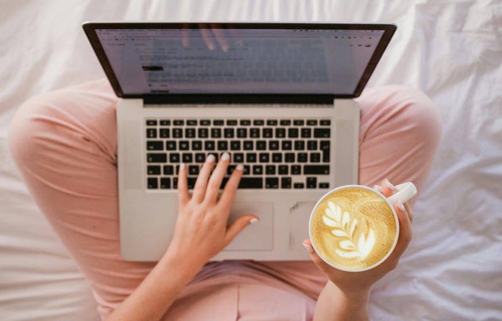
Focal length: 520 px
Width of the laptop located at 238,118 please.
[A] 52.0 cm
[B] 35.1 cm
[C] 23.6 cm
B
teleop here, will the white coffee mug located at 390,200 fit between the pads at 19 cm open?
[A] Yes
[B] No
A
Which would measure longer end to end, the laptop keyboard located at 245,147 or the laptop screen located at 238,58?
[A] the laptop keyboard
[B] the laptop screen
B
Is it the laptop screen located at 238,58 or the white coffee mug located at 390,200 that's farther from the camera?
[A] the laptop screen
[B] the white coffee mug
A
